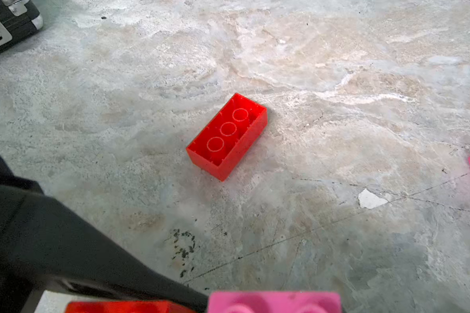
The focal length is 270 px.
[request] Looking at the red lego brick located at (231, 133), how wide is it in m? Return JSON.
[reply] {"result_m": 0.036}
[request] Give an estimate of the overall length of the red lego brick located at (231, 133). Answer in m. Return JSON.
[reply] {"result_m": 0.066}
